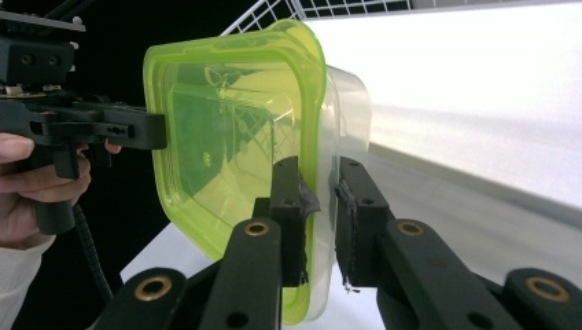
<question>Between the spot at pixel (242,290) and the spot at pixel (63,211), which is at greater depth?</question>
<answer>spot at pixel (63,211)</answer>
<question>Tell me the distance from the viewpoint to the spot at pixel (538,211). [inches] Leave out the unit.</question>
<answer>12</answer>
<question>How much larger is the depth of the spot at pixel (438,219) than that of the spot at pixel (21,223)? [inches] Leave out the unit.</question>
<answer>3</answer>
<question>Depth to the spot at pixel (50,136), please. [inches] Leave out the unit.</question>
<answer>7</answer>
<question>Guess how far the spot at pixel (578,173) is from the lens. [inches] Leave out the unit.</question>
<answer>11</answer>
